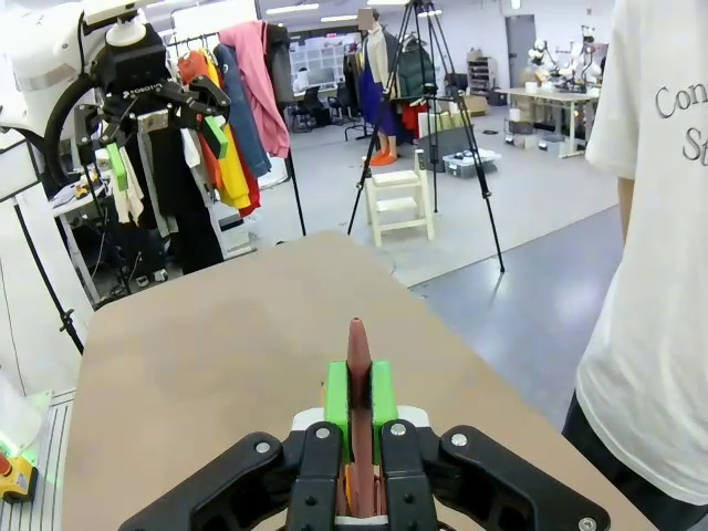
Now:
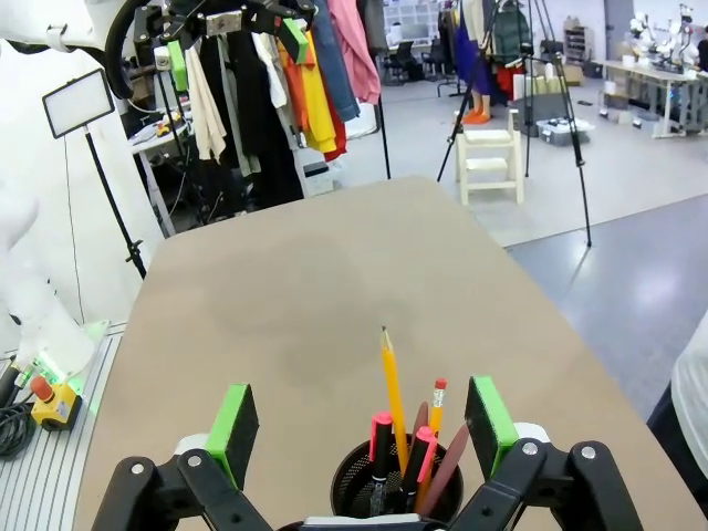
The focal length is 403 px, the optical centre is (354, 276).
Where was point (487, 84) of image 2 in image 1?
[392, 124]
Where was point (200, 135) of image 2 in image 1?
[119, 198]
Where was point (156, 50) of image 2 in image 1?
[97, 152]
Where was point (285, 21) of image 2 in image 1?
[207, 119]
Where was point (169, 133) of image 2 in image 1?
[88, 195]
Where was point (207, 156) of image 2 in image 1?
[126, 219]
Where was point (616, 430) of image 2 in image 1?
[529, 442]
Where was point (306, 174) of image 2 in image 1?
[222, 228]
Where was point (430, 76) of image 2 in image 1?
[337, 120]
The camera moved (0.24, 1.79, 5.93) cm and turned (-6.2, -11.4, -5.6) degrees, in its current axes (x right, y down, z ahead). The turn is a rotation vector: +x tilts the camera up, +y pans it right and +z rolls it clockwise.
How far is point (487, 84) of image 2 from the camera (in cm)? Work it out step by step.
Match in image 1: (392, 124)
Lens distortion: too large to triangulate
Depth ≈ 363.9 cm
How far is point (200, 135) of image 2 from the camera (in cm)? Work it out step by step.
Match in image 1: (119, 198)
Lens distortion: too large to triangulate
Depth ≈ 164.3 cm
